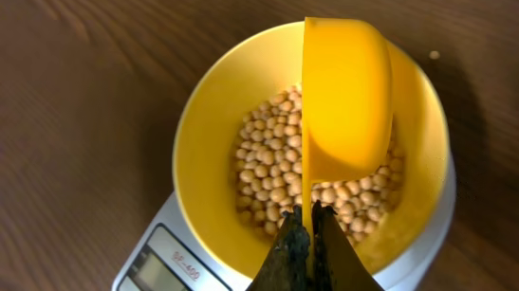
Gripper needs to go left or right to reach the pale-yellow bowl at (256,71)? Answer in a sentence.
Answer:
To reach the pale-yellow bowl at (256,71), the hand has to go left.
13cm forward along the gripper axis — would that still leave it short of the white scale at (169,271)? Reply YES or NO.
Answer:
NO
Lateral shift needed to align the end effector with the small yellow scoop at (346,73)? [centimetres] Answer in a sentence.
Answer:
In the left-right direction, the small yellow scoop at (346,73) is displaced from the claw by 1.4cm right.
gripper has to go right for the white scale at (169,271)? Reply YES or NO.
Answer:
NO
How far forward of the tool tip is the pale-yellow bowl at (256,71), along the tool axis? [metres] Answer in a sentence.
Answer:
Along the gripper's pointing direction, the pale-yellow bowl at (256,71) lies ahead of the fingertips by 0.093m.
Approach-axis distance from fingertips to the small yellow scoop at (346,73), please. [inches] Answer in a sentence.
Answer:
To be level with the small yellow scoop at (346,73), the gripper must still advance 0.8in.
